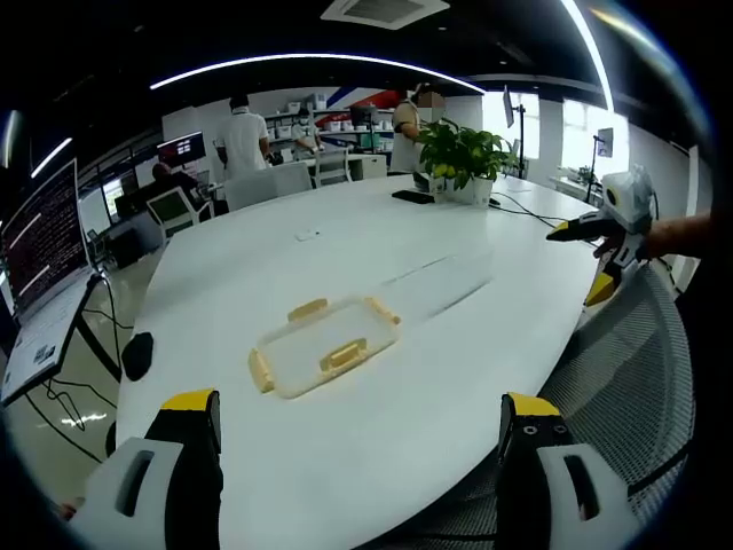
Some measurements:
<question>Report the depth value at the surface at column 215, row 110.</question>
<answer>approx. 3.637 m</answer>
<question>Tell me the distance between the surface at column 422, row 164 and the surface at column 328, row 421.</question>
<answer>approx. 0.945 m</answer>
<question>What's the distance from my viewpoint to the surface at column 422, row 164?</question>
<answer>approx. 0.877 m</answer>
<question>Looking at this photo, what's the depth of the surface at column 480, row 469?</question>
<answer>approx. 0.158 m</answer>
